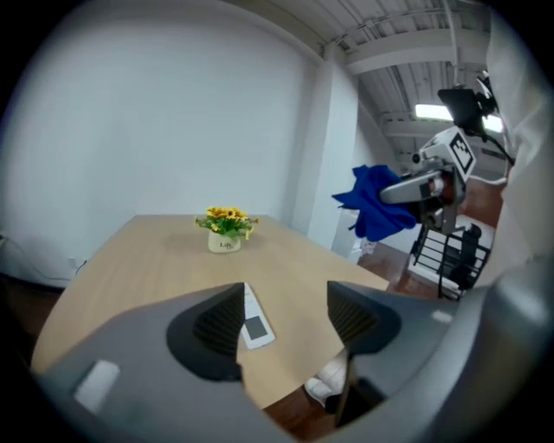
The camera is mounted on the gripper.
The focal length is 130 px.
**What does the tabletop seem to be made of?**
Light wood or wood-look laminate

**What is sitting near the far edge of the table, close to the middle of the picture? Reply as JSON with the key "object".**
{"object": "pot of yellow flowers"}

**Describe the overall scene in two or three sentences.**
A wooden-topped table stands in front of a plain white wall, with a small pot of yellow flowers and a flat white device on it. On the right, another robotic gripper holds a bunched blue cloth. Dark gripper fingers fill the foreground, and an exposed ceiling is visible at the upper right.

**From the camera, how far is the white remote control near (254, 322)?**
Its depth is about 8.4 inches.

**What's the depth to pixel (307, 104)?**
I'd estimate 39.6 inches.

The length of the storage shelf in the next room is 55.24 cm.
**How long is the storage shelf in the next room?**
55.24 cm

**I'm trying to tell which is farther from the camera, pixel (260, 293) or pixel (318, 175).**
The more distant is pixel (318, 175).

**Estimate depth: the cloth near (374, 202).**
The depth is 5.6 inches.

